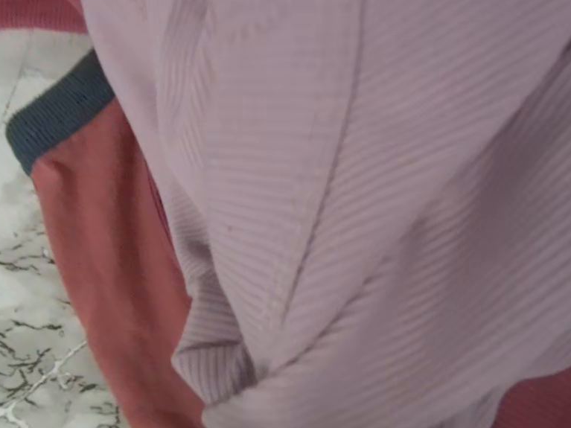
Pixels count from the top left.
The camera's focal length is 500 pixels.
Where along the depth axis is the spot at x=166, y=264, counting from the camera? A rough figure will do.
6 inches
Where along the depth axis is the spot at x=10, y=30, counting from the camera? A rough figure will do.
7 inches
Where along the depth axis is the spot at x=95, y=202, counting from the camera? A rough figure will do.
6 inches
